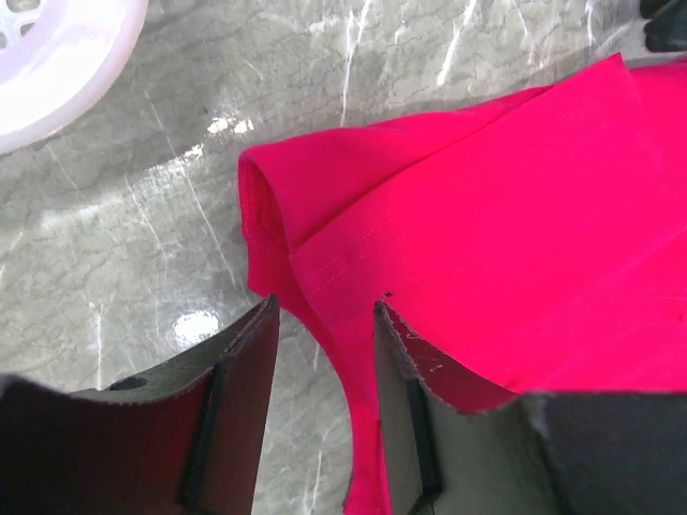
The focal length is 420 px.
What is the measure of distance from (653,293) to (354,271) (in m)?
0.18

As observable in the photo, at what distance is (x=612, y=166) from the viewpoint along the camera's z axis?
0.674ft

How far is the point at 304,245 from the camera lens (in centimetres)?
17.1

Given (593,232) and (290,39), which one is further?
(593,232)

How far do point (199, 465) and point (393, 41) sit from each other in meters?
0.18

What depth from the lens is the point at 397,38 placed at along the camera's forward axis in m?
0.18

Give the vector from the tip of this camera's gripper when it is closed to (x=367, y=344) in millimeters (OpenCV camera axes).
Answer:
(18, 22, 46)

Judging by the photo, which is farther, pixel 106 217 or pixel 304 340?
pixel 304 340

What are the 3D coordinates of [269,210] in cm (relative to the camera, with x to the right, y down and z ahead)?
(-3.0, -2.1, 17.6)

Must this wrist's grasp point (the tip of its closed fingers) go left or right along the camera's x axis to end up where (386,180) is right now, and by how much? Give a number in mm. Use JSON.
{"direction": "right", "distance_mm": 25}

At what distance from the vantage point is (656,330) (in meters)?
0.25

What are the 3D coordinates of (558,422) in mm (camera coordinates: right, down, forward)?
(17, 12, 32)

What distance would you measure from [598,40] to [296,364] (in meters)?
0.22

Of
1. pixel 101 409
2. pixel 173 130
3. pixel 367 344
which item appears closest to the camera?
pixel 101 409

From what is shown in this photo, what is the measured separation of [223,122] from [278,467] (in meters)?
0.17

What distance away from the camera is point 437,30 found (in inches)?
7.40

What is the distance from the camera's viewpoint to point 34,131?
75 millimetres

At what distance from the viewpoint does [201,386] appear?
74mm

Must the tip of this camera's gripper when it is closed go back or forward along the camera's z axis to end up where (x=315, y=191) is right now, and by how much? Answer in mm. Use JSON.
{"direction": "forward", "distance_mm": 20}

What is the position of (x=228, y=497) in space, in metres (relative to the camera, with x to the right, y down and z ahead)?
(-0.024, 0.050, 0.088)

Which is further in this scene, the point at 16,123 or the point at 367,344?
the point at 367,344

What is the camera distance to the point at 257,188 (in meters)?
0.17

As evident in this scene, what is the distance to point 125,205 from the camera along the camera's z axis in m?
0.17

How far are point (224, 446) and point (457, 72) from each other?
0.18 metres

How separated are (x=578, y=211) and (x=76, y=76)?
21.0 centimetres

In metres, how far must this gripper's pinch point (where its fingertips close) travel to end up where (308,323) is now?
0.05

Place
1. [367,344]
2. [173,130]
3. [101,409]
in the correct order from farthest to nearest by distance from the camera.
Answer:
[367,344] → [173,130] → [101,409]
